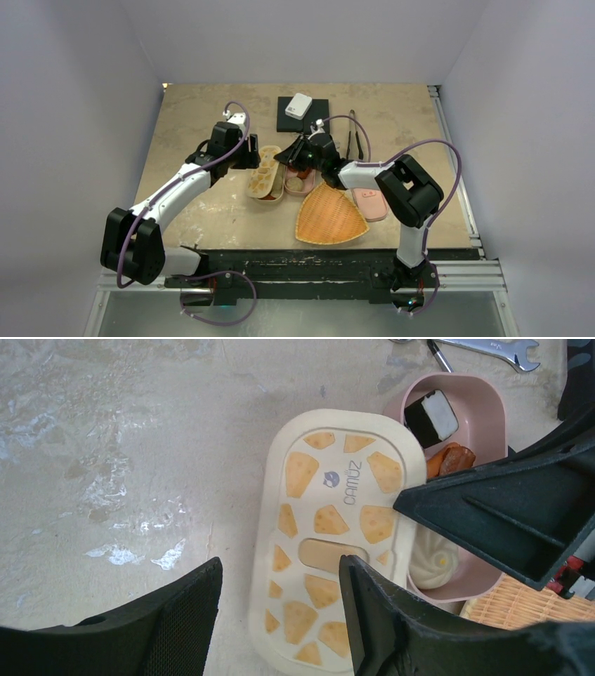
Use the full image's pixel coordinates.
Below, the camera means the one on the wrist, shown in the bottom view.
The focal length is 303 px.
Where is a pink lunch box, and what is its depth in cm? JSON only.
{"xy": [492, 403], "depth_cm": 25.7}
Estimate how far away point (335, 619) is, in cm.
20.4
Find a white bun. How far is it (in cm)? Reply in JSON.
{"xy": [432, 558], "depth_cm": 24.8}
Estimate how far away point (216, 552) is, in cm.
25.2
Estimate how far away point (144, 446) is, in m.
0.237
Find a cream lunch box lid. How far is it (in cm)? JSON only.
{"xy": [337, 515], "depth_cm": 19.6}
